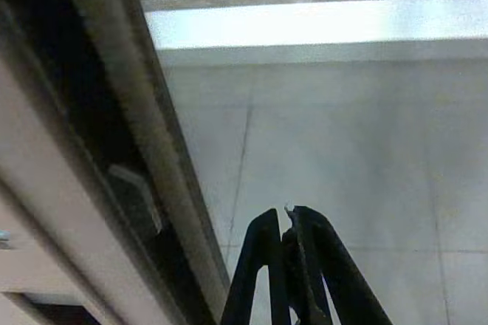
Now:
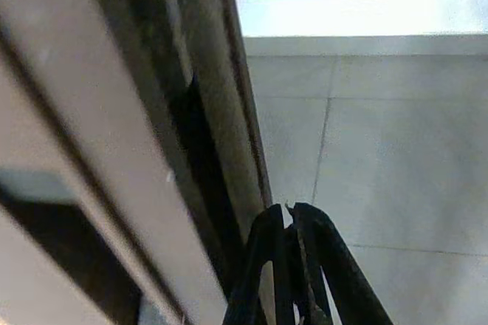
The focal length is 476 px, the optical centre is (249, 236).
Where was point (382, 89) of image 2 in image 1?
[298, 96]
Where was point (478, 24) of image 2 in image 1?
[380, 31]
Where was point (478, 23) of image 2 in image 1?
[380, 31]
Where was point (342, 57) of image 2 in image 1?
[261, 67]
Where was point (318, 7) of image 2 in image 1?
[233, 19]
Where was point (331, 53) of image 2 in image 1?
[250, 63]
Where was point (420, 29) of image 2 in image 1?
[331, 38]
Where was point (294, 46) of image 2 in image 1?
[215, 57]
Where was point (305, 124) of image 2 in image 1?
[226, 133]
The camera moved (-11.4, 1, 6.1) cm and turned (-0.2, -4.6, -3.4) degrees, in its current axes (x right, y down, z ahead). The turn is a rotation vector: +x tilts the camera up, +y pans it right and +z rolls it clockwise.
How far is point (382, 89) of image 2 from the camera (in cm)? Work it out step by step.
Match in image 1: (298, 96)
Lens distortion: small
With the camera's turn undone = (298, 96) rotated by (0.2, 4.6, 3.4) degrees = (346, 97)
Parallax in x = 346 − 382 = -36 px
Pixels from centre = 346 − 249 = 97 px
Depth = (focal length × move right − pixels from centre × move ahead) / parallax = (476 × (-11.4) − 97 × 6.1) / (-36) = (-5426.4 − 591.7) / (-36) = -6018.1 / (-36) = 167.2 cm
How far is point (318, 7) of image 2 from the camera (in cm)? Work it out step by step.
Match in image 1: (233, 19)
Lens distortion: small
With the camera's turn undone = (233, 19) rotated by (0.2, 4.6, 3.4) degrees = (284, 17)
Parallax in x = 284 − 318 = -34 px
Pixels from centre = 284 − 249 = 35 px
Depth = (focal length × move right − pixels from centre × move ahead) / parallax = (476 × (-11.4) − 35 × 6.1) / (-34) = (-5426.4 − 213.5) / (-34) = -5639.9 / (-34) = 165.9 cm
